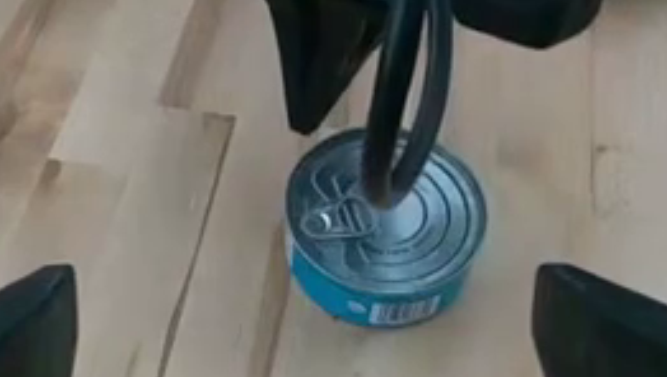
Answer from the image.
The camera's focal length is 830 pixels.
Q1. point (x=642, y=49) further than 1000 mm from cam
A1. no

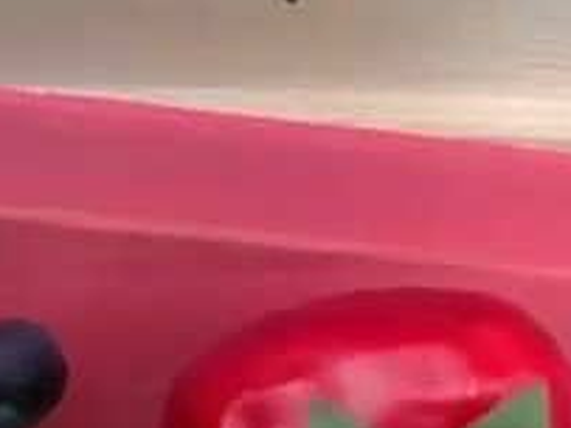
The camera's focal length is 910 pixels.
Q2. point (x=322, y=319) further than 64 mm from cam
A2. yes

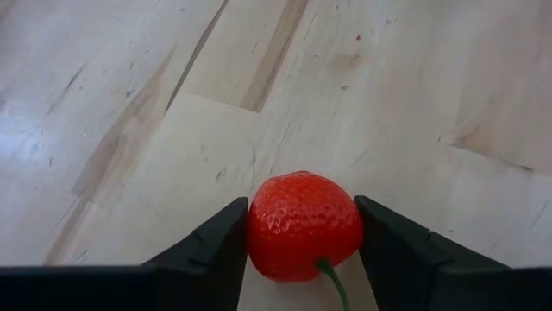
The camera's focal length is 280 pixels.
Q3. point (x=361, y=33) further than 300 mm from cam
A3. no

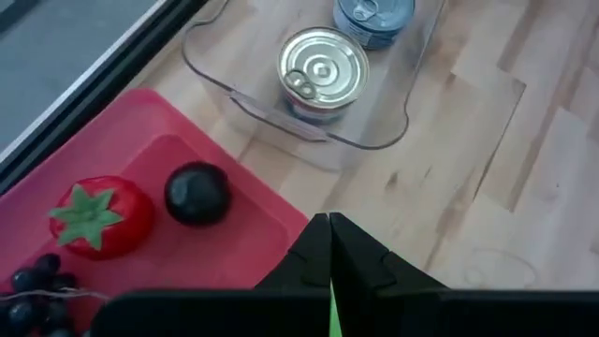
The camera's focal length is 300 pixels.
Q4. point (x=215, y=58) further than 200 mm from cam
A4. yes

